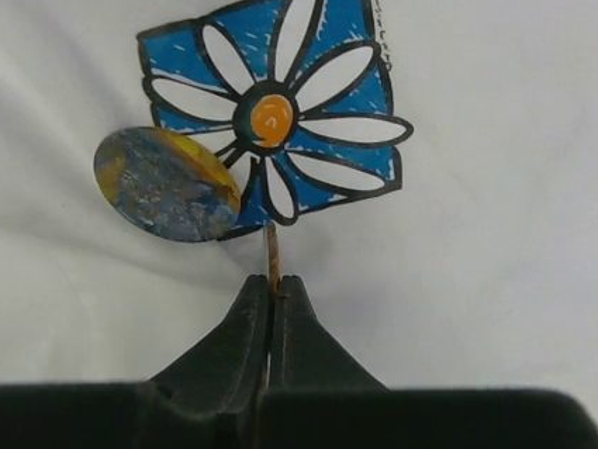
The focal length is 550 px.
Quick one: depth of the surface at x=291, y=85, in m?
0.173
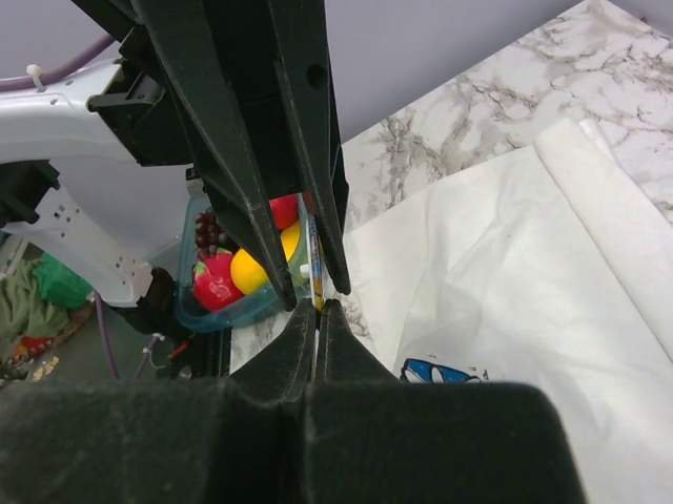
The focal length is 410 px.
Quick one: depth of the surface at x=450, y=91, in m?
0.675
